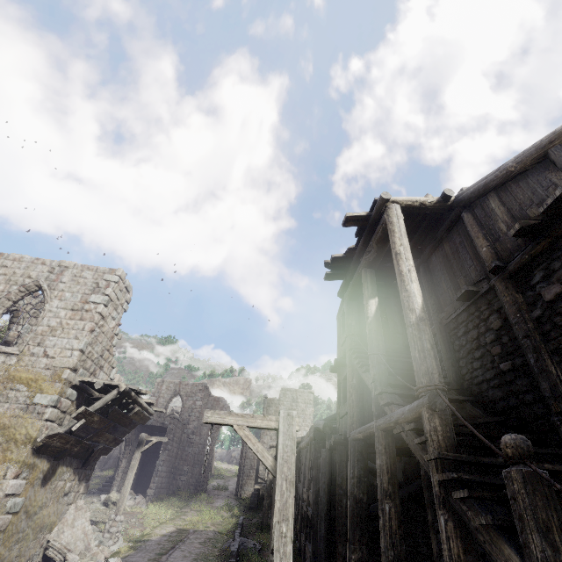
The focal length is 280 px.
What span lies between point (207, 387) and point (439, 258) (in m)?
32.5

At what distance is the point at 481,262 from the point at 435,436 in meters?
4.71

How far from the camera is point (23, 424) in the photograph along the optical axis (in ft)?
30.9

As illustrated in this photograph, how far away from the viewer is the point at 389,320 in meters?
11.0

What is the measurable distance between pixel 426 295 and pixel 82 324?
13.3 metres

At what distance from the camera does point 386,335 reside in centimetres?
1292

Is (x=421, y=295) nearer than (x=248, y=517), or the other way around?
(x=421, y=295)

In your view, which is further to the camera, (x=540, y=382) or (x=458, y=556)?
(x=540, y=382)

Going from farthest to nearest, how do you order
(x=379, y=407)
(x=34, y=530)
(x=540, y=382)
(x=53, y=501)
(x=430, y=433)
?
(x=53, y=501) > (x=34, y=530) > (x=379, y=407) > (x=540, y=382) > (x=430, y=433)

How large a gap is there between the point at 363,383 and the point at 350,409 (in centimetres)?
99

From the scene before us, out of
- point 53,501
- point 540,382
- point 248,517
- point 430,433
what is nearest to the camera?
point 430,433

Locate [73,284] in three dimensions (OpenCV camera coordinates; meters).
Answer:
(-9.34, 0.18, 12.64)

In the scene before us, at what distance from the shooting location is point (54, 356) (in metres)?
10.8

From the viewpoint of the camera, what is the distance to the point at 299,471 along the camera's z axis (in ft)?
65.4

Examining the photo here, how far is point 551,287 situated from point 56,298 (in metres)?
16.2

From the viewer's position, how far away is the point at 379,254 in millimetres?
8727

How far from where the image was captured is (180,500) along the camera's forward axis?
81.3 ft

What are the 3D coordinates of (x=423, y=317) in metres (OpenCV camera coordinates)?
(2.84, 0.72, 5.59)

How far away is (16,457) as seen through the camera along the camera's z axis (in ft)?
29.2

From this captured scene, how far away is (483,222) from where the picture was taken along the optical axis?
7094 mm

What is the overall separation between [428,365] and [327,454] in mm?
7646

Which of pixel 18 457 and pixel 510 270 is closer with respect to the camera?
pixel 510 270

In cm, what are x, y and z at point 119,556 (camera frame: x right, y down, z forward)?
(-701, 1198, 1223)
